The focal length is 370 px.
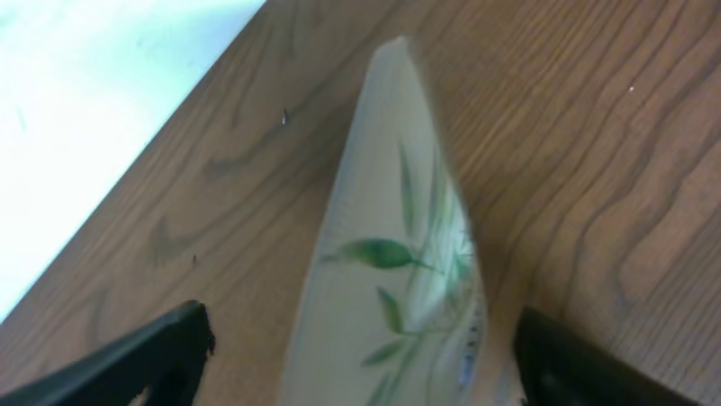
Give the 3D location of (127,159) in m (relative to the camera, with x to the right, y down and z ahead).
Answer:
(-0.197, -0.036, 0.311)

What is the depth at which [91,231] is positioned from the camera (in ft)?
1.023

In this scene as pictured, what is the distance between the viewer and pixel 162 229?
0.294m

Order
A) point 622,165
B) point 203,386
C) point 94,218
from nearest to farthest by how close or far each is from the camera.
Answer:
1. point 622,165
2. point 203,386
3. point 94,218

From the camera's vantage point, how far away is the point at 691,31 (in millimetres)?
224

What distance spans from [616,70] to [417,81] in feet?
0.414

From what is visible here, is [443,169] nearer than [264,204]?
Yes

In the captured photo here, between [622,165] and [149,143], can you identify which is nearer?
[622,165]

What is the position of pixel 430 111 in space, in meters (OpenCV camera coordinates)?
(0.052, -0.063, 0.257)

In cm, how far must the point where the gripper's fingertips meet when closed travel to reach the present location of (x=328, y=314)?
15.1

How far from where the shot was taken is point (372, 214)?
0.243 m

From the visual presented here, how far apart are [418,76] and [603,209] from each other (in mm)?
148

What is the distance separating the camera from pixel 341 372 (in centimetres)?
22.5

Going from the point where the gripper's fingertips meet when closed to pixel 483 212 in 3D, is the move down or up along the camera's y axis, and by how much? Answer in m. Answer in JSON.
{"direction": "up", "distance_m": 0.028}

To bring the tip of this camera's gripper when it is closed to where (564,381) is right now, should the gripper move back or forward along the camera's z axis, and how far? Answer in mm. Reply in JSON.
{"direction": "back", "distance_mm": 21}

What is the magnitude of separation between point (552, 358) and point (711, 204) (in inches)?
7.92

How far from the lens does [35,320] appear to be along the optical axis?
1.006 feet

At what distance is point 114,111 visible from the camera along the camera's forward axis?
287mm

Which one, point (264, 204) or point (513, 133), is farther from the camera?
point (264, 204)

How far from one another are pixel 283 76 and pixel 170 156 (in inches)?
4.62

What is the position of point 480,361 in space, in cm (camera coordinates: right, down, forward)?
(7.3, 9.4, 21.4)

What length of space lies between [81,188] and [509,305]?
0.338 metres

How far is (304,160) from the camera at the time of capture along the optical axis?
0.274 meters

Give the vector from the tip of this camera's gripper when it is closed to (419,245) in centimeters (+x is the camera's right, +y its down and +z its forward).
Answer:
(3.9, -0.8, 13.0)

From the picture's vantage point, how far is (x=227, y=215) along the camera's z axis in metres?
0.281

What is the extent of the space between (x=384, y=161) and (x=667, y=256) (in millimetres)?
172

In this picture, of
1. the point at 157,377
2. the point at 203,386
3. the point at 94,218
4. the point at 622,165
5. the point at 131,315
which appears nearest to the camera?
the point at 157,377
